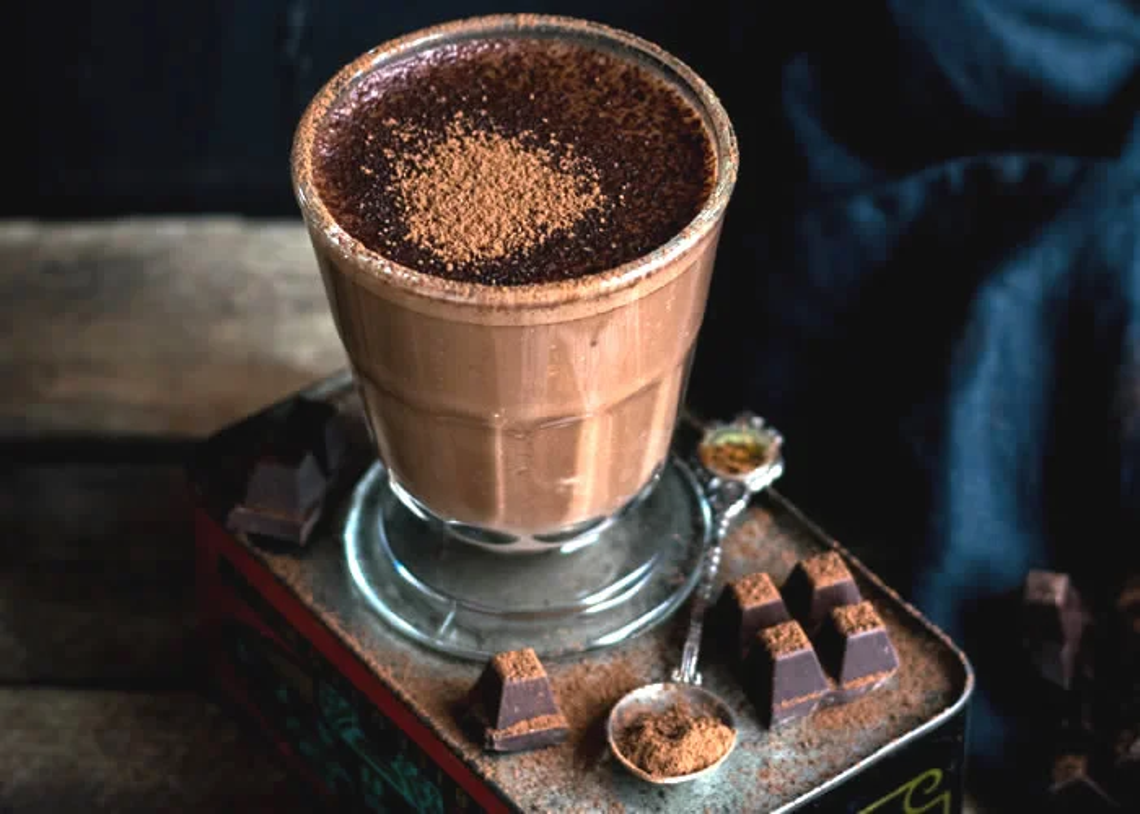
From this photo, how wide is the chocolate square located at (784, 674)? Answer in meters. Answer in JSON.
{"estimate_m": 0.018}
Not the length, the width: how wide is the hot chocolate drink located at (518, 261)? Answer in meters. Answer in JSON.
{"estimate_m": 0.095}
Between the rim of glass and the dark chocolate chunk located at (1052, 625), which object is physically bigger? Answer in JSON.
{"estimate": "rim of glass"}
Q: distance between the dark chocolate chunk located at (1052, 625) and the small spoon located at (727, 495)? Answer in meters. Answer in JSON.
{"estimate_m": 0.077}
